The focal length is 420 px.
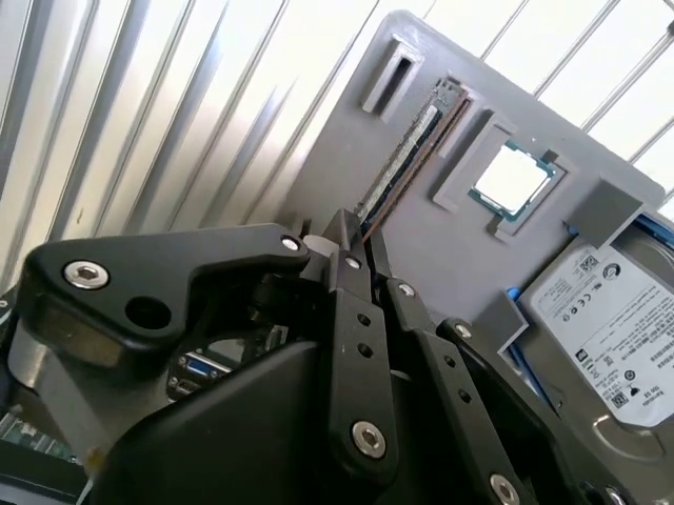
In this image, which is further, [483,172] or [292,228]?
[292,228]

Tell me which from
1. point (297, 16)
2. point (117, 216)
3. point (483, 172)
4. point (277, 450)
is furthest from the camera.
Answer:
point (117, 216)

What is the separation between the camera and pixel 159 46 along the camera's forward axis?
216 millimetres

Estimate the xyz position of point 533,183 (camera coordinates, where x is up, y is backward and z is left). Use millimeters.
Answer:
(39, -240, -114)

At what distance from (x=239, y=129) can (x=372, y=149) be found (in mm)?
77

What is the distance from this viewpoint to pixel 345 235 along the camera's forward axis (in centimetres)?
14.1

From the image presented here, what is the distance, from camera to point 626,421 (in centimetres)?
19.2

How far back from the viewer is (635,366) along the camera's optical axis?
19.8cm

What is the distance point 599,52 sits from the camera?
22.1 cm

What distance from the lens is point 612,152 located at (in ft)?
0.798

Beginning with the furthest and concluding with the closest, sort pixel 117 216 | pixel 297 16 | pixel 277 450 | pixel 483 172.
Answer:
1. pixel 117 216
2. pixel 483 172
3. pixel 297 16
4. pixel 277 450

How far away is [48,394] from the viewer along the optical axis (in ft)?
0.218

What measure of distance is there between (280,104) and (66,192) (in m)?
0.144

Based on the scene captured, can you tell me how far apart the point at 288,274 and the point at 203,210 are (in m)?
0.172

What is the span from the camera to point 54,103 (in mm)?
229

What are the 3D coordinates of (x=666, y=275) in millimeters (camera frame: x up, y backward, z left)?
(-12, -204, -164)

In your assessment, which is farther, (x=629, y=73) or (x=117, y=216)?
(x=117, y=216)

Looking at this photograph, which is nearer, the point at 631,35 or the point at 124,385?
the point at 124,385

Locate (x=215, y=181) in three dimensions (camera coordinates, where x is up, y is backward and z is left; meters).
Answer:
(0.042, -0.251, 0.073)

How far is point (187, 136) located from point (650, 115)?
0.874 feet

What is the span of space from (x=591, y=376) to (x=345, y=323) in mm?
189

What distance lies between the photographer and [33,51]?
0.216 metres

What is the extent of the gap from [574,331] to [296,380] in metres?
0.214
